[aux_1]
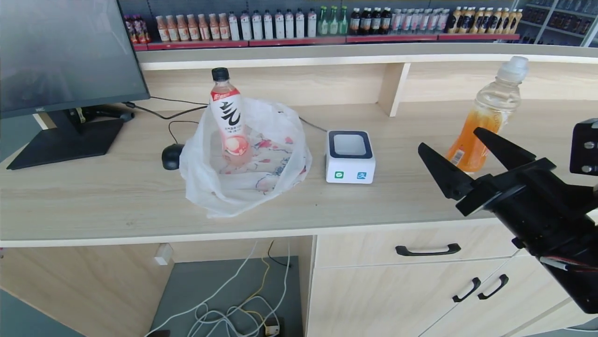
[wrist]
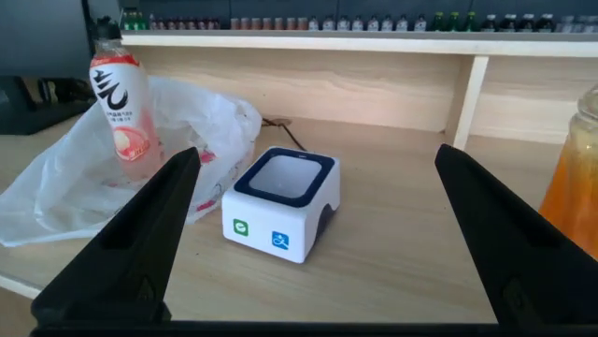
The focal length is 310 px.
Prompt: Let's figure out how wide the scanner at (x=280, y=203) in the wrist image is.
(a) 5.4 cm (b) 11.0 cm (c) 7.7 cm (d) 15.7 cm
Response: b

